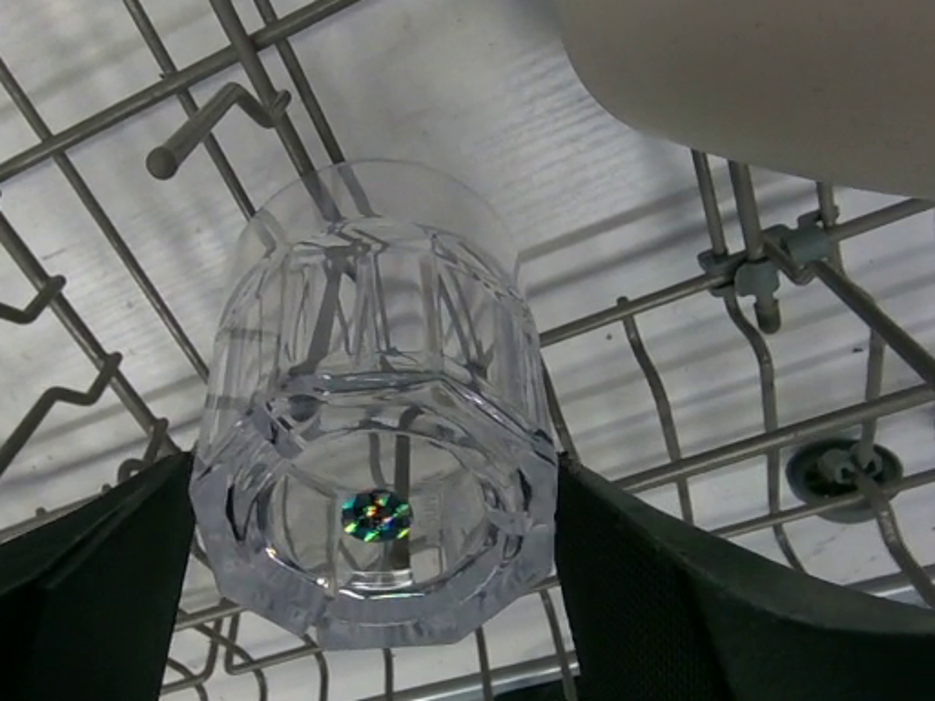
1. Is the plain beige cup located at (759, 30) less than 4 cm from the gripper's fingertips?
No
